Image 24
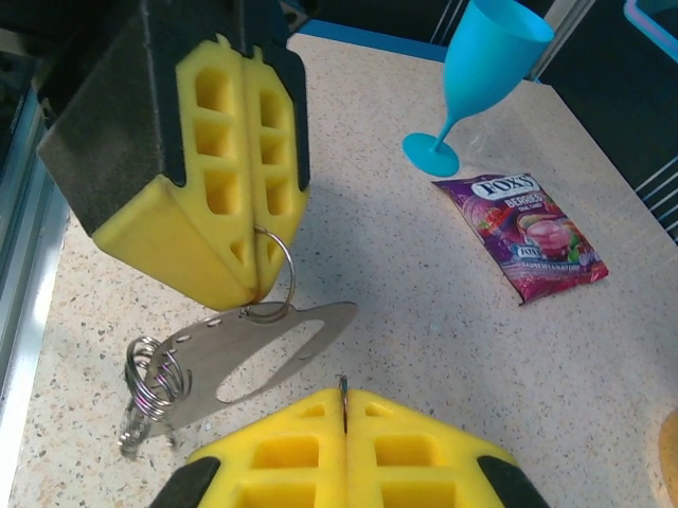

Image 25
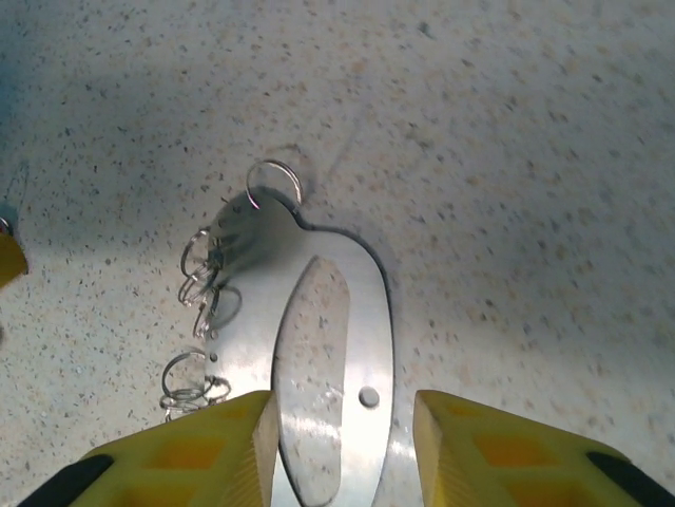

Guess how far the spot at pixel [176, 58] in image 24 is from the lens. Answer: 8.6 centimeters
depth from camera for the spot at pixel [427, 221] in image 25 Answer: 14.8 centimeters
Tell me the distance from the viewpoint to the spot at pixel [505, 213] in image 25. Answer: 13.8 centimeters
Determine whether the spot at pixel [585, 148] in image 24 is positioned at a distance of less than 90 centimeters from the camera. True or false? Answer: True
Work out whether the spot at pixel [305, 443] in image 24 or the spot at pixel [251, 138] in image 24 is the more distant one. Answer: The spot at pixel [251, 138] in image 24
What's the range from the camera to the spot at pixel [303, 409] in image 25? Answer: 16.9 centimeters
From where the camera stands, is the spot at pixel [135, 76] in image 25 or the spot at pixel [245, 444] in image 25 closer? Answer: The spot at pixel [245, 444] in image 25
